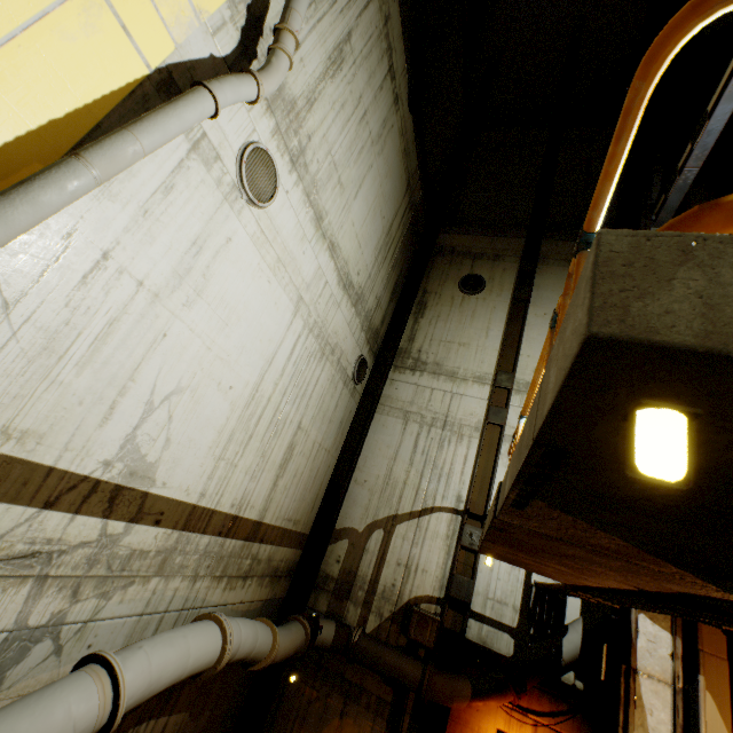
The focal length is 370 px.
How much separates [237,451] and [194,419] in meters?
1.19

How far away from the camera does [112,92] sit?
328cm

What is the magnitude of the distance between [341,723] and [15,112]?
10243 millimetres

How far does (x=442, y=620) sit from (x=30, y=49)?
981cm

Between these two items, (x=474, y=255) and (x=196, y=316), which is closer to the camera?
(x=196, y=316)

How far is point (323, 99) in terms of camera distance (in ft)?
20.2

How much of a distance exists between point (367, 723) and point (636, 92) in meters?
9.93

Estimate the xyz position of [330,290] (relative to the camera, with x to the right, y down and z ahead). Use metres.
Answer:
(-0.75, -1.58, 7.62)

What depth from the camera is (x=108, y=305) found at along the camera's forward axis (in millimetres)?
3588

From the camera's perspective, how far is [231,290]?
16.6ft

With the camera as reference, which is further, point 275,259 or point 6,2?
point 275,259

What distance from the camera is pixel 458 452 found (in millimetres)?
9258

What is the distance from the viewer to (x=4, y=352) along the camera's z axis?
2.92m

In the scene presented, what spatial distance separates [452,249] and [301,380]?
8.11 meters

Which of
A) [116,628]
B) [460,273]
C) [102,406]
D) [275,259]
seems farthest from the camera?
[460,273]

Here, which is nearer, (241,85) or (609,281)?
(609,281)

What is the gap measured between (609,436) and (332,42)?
25.4ft

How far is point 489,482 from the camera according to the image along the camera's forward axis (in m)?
8.71

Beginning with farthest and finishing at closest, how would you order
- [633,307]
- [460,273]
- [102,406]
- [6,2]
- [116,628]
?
1. [460,273]
2. [116,628]
3. [102,406]
4. [6,2]
5. [633,307]

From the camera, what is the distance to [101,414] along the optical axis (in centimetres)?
373

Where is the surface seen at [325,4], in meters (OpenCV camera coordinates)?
(-0.64, -5.69, 5.75)

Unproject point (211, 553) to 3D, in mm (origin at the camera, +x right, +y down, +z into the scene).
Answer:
(-2422, 2922, 5719)

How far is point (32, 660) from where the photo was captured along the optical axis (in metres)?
3.57
